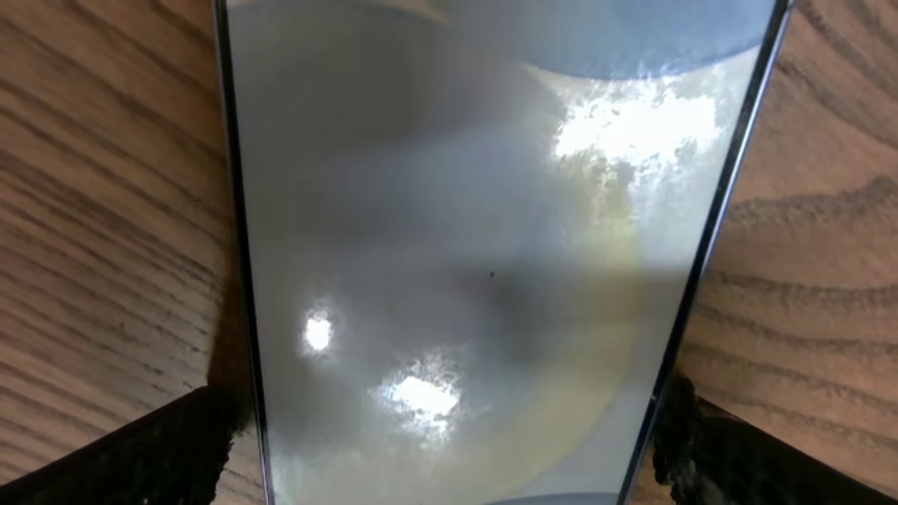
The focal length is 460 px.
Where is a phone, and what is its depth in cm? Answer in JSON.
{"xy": [487, 145], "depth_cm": 6.7}
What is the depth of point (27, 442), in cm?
10.4
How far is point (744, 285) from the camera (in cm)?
8.5
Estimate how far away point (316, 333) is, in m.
0.081
